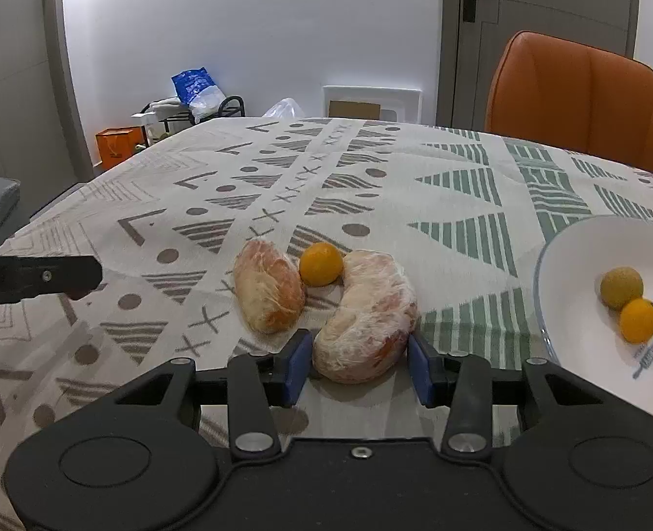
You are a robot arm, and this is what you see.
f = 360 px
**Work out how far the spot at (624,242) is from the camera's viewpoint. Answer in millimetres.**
Approximately 174 mm.

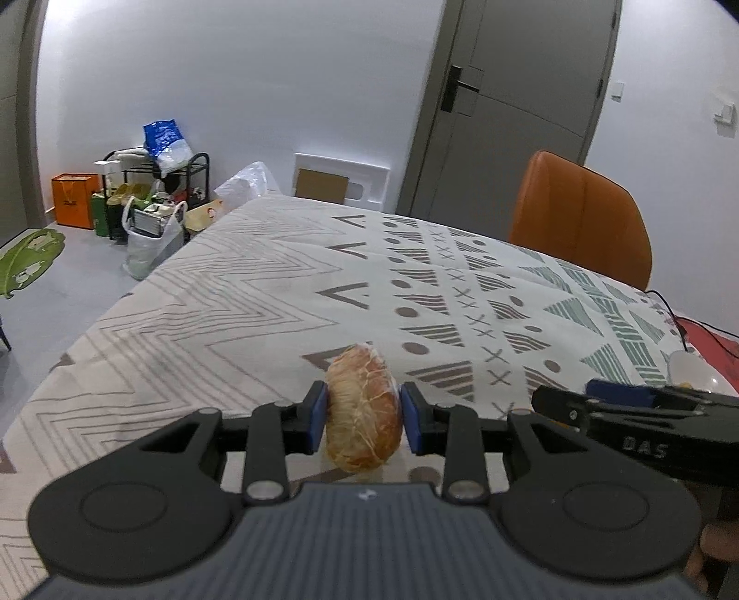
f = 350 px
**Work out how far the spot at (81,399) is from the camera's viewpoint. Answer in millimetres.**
Approximately 144 mm.

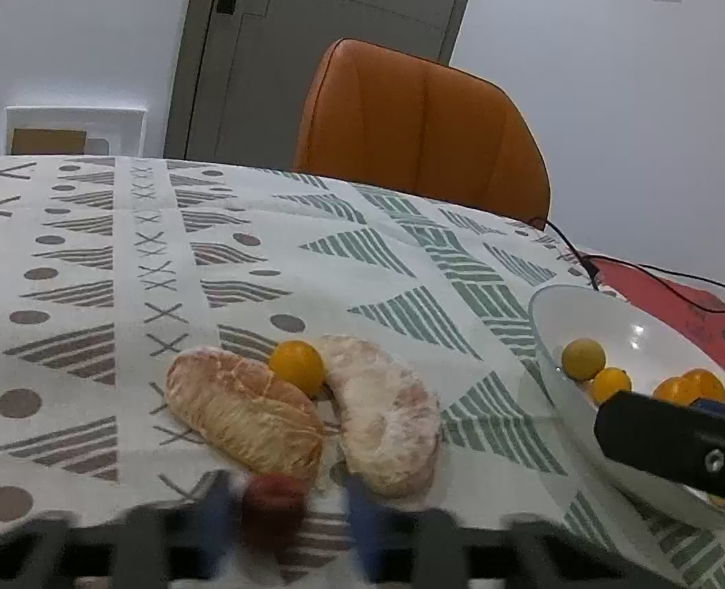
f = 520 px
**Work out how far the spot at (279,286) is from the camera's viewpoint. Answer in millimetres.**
Approximately 281 mm.

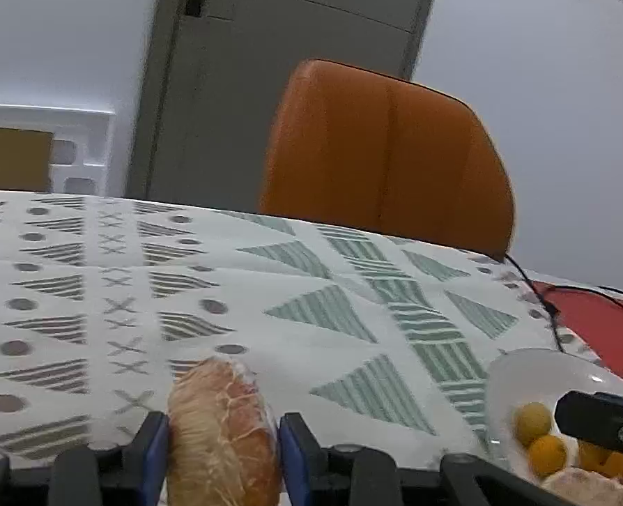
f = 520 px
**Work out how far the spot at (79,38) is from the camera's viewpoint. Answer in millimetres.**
Approximately 1371 mm.

